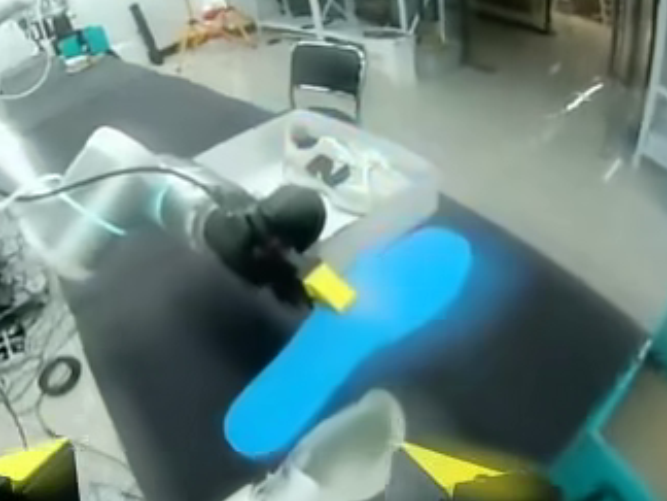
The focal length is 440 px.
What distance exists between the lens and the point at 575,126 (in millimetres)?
2680

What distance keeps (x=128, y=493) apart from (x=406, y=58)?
3324 millimetres

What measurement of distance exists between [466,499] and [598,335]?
639 millimetres

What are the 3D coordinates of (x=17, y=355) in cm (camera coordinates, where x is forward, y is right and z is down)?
(149.8, -136.7, 44.7)

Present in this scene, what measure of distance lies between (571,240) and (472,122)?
45.78 inches

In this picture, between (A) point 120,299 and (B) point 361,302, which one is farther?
(A) point 120,299

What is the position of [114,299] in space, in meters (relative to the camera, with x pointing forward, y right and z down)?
(0.684, -0.379, 0.083)

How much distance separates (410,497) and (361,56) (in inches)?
59.15

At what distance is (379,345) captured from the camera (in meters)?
0.328

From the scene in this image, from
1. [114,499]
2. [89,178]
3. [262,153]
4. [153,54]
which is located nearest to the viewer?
[89,178]

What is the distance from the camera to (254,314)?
64.3 cm

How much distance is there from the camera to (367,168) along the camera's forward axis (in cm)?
78.0

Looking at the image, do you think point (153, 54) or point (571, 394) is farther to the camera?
point (153, 54)

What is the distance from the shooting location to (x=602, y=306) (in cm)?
61.0

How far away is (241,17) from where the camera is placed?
15.265 feet

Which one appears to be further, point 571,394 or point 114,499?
point 114,499

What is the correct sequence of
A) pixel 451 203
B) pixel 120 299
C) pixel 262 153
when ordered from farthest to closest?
pixel 262 153 > pixel 451 203 > pixel 120 299

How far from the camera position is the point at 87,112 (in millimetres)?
1471

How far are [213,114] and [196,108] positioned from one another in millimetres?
108

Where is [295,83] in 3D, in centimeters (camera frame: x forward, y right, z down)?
(162.1, -12.6, -65.5)

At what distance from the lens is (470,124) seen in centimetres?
269.7

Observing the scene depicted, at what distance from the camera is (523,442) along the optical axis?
46.9cm

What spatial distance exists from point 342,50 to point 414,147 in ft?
3.844
